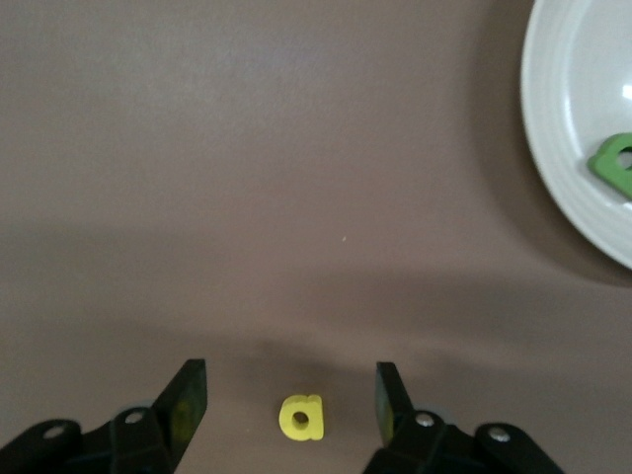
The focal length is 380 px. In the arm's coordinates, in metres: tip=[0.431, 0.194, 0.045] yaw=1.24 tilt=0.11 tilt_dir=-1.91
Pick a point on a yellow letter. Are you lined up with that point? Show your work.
Yellow letter: pixel (301, 417)
Going straight down, the gripper lands at: (308, 333)
Gap right in the picture ≈ -0.006 m
Gap up in the picture ≈ -0.052 m
Picture right, in the arm's axes = (cos(yaw), sin(yaw)) = (cos(1.24), sin(1.24)) = (0.325, 0.946)
Picture up, in the arm's axes = (-sin(yaw), cos(yaw)) = (-0.946, 0.325)
Move = gap right × picture right + gap up × picture up = -0.006 × (0.325, 0.946) + (-0.052) × (-0.946, 0.325) = (0.047, -0.023) m
Target = tip + move = (0.431, 0.194) + (0.047, -0.023) = (0.478, 0.171) m
Length of the move = √(0.047² + (-0.023)²) = 0.052 m
Lined up (within 0.02 m)? 0.052 ≥ 0.02, so no
